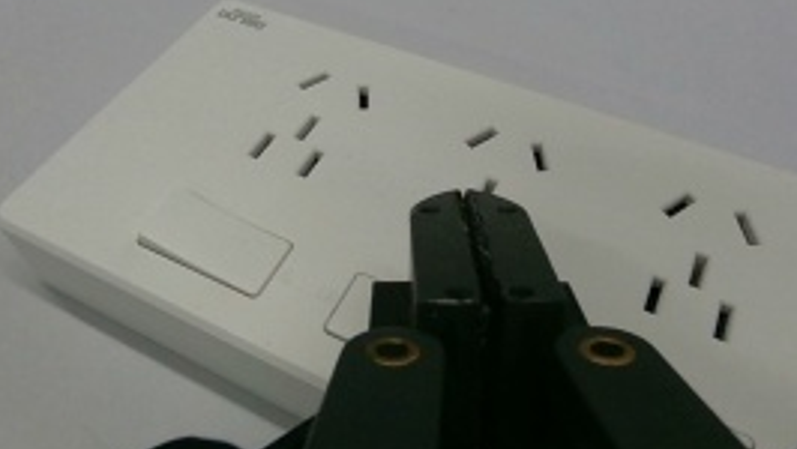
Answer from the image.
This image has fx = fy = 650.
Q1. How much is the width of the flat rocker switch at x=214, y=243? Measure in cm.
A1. 1.4 centimeters, roughly.

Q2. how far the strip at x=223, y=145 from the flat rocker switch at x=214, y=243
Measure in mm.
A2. About 28 millimeters.

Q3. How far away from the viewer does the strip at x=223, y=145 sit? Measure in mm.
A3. It's roughly 146 millimeters from the lens.

